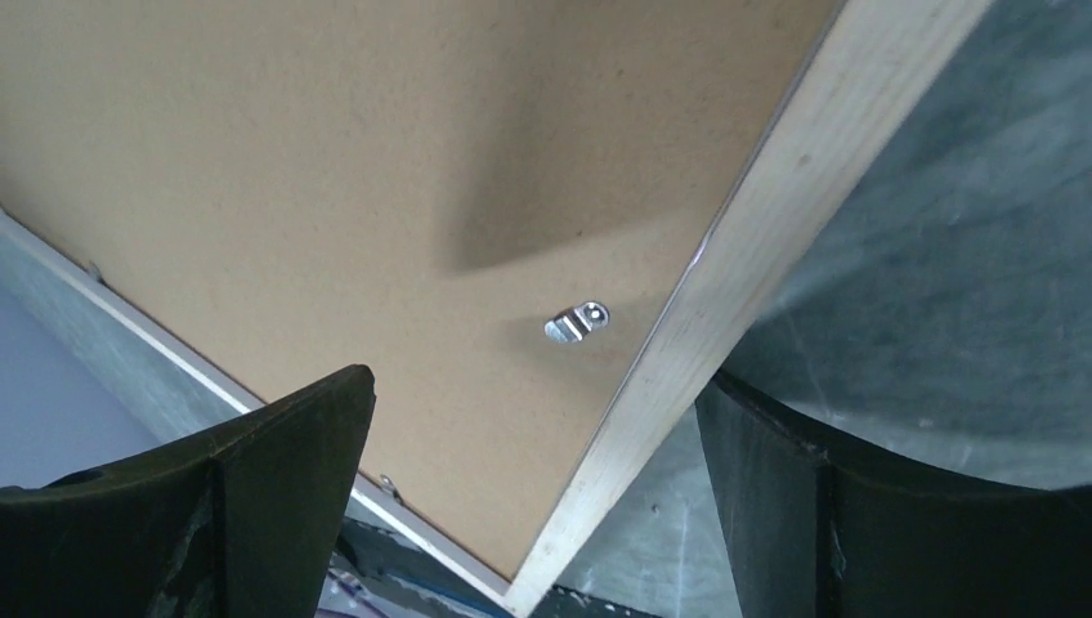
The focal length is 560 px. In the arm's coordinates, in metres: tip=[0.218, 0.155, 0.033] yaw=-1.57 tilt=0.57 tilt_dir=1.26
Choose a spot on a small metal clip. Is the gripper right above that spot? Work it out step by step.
Small metal clip: pixel (581, 318)
Spot straight below the gripper: (565, 340)
Offset right in the image ~ 0.005 m
Offset up in the image ~ 0.011 m
Image right, in the arm's axes = (cos(yaw), sin(yaw)) = (cos(-1.57), sin(-1.57)) = (0.001, -1.000)
Image up, in the arm's axes = (-sin(yaw), cos(yaw)) = (1.000, 0.001)
Move = offset right * image right + offset up * image up = 0.005 * (0.001, -1.000) + 0.011 * (1.000, 0.001) = (0.011, -0.005) m
Goal = tip + move = (0.218, 0.155) + (0.011, -0.005) = (0.229, 0.150) m
Length of the move = sqrt(0.011**2 + (-0.005)**2) = 0.012 m
Lined up (within 0.02 m)? 0.012 < 0.02, so yes
